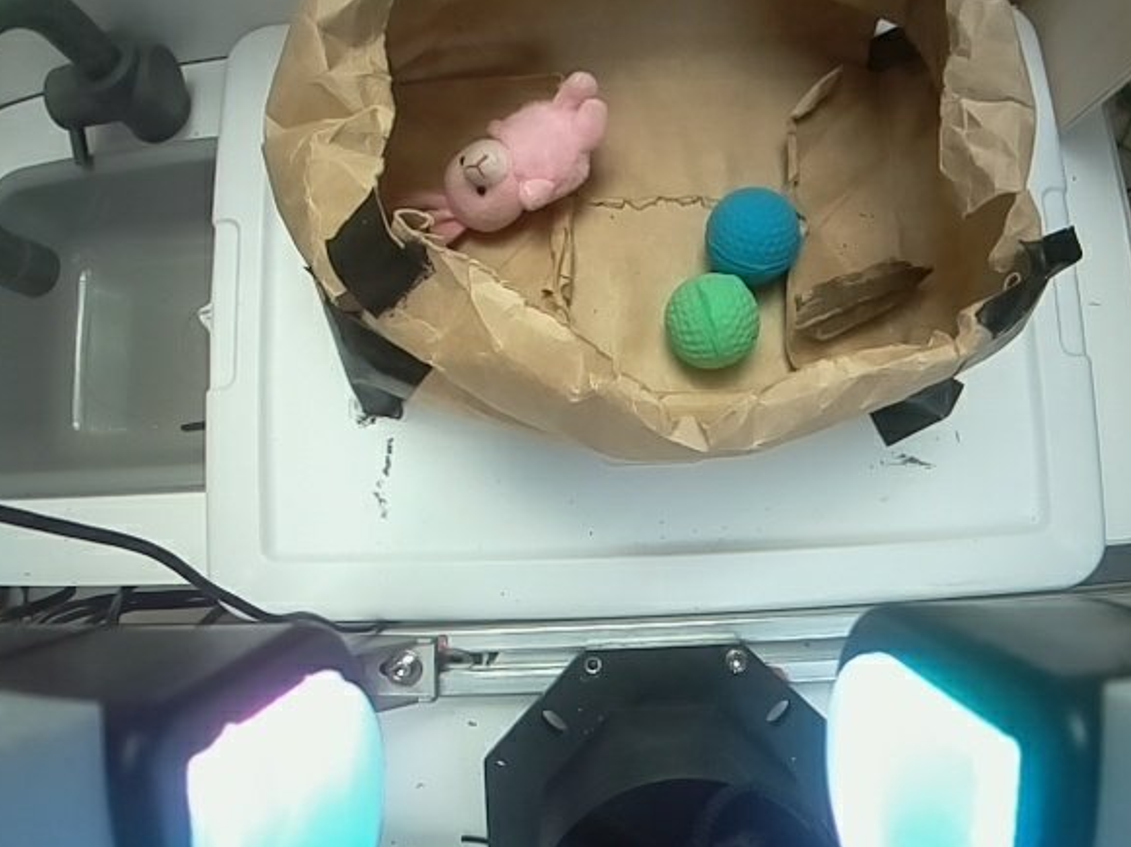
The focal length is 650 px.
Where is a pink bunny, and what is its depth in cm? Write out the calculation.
Location: (528, 162)
Edges: (432, 216), (606, 112)
Apparent span = √((606 - 432)² + (216 - 112)²) = 203 px
Actual span ≈ 8.8 cm
Depth = focal length · actual span / apparent span = 650 · 8.8 / 203 = 28.2 cm
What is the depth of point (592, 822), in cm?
20.0
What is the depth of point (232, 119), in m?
0.312
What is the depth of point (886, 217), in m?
0.296
